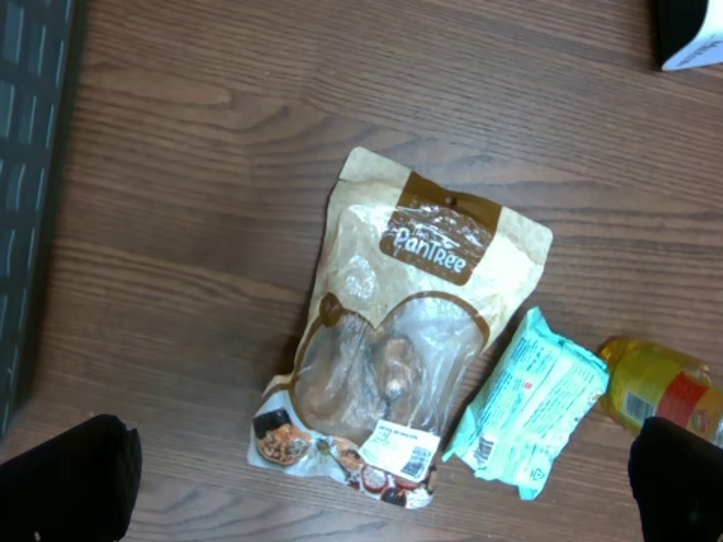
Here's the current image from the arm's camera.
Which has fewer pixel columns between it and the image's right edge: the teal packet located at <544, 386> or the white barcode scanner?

the white barcode scanner

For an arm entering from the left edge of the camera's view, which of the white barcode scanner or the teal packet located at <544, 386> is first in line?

the teal packet

